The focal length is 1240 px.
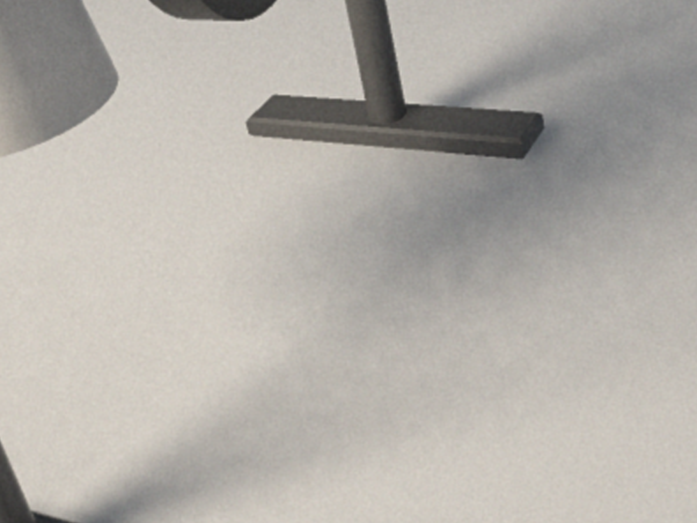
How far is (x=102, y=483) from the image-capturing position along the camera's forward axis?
470 millimetres

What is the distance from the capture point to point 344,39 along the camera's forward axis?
30.05 inches

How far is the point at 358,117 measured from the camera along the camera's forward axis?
0.647 metres

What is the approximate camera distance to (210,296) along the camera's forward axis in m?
0.558

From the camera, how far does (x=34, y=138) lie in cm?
40.8

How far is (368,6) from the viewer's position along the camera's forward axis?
599 millimetres

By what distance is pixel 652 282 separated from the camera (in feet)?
1.653

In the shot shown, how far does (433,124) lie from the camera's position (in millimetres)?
625

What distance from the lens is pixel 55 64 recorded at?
1.335ft
